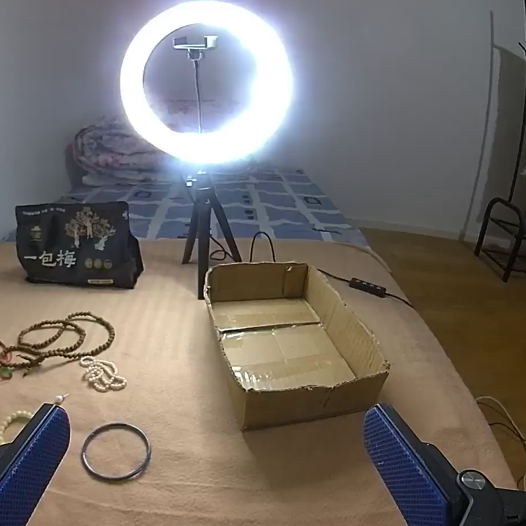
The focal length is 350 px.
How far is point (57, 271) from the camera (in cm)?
59.1
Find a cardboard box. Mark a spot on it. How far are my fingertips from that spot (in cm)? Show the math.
Where the fingertips would meet: at (219, 401), depth ≈ 12.9 cm
Cardboard box: at (301, 358), depth ≈ 43.8 cm
Ahead = object depth − fingertip depth = 43.8 − 12.9 = 30.9 cm
Right of the fingertips ≈ 10.8 cm
Down from the fingertips ≈ 3.3 cm
Total distance = √(ahead² + right² + down²) = √(30.9² + 10.8² + 3.3²) = 32.9 cm
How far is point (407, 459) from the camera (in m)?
0.077
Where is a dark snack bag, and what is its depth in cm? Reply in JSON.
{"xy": [64, 243], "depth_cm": 57.5}
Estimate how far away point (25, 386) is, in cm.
38.8
